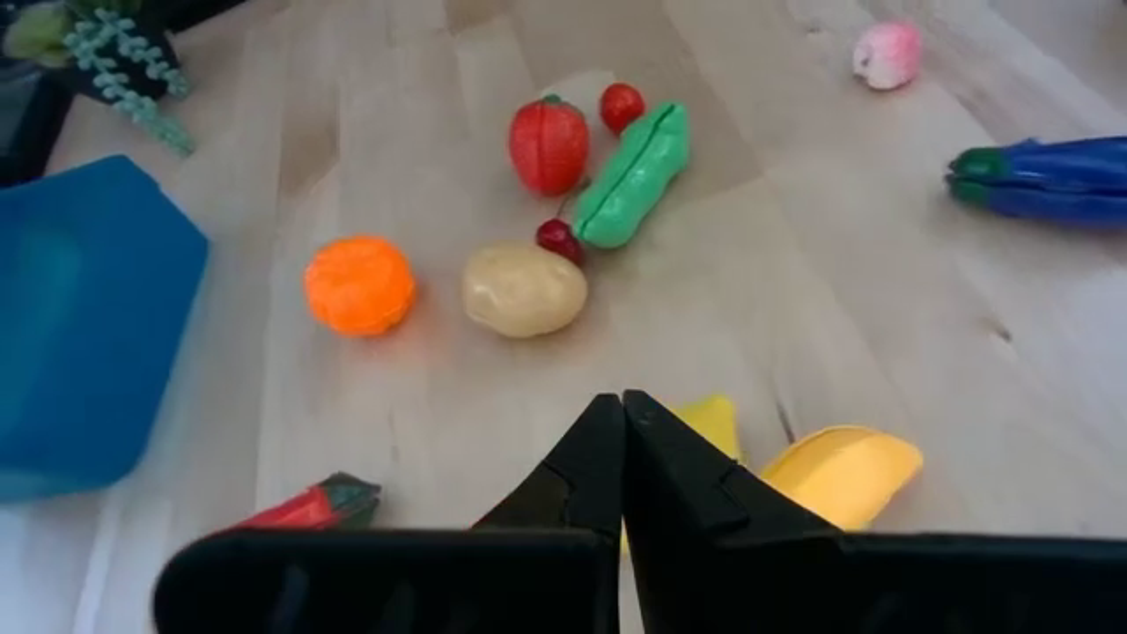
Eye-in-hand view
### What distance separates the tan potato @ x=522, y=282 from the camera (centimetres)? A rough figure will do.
Around 24 cm.

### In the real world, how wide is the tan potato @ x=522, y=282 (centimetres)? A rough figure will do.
Looks like 5 cm.

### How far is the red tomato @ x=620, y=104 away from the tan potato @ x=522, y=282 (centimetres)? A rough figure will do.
I'd say 13 cm.

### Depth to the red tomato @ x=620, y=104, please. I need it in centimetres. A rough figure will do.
Around 30 cm.

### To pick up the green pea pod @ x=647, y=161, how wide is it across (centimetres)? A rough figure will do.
The green pea pod @ x=647, y=161: about 3 cm.

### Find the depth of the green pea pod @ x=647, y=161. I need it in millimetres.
It's 267 mm away.

